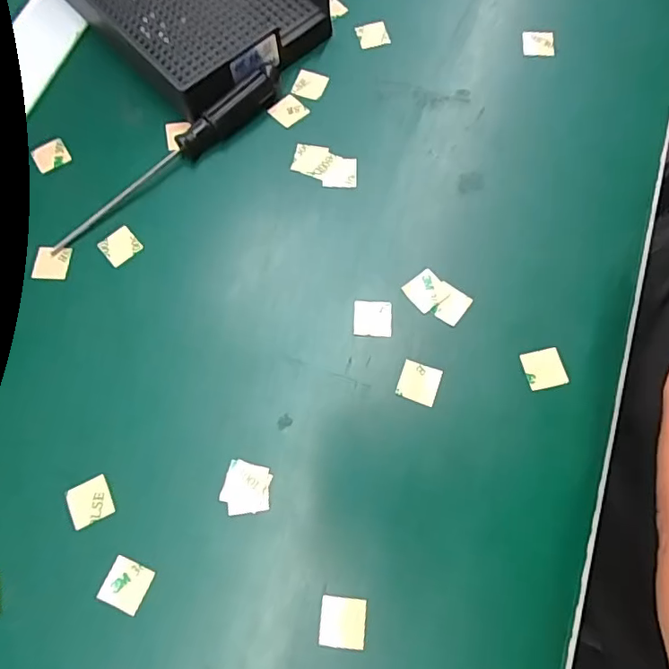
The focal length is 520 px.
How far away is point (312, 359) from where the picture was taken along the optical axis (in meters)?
0.211

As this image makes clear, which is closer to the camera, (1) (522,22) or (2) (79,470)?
(2) (79,470)

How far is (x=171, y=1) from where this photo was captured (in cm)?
26.2

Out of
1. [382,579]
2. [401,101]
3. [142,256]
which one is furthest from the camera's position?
[401,101]

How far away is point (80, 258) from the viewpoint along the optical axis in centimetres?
23.1

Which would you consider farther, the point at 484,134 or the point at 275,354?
the point at 484,134

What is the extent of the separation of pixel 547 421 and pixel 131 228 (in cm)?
19.6

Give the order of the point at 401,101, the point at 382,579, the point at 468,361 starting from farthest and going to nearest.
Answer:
the point at 401,101 → the point at 468,361 → the point at 382,579

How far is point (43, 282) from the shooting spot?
0.745ft

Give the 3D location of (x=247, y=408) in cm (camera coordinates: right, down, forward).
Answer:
(-3.5, 2.9, 20.5)

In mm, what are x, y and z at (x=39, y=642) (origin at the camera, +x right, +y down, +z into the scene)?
(-104, 109, 182)

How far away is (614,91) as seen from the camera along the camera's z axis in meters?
0.253

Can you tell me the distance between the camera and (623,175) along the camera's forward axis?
0.778 feet

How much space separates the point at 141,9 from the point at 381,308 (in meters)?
0.197

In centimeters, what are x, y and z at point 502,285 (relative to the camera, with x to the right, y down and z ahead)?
(7.2, -2.1, 22.1)

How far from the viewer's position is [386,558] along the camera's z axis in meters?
0.187

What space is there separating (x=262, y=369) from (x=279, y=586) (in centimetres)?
8.0

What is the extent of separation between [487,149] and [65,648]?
266mm

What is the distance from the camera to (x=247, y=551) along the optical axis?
7.36 inches

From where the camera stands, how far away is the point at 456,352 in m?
0.210

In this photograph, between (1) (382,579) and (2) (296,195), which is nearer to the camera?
(1) (382,579)

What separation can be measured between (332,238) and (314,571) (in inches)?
5.32

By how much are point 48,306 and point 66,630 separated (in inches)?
4.96
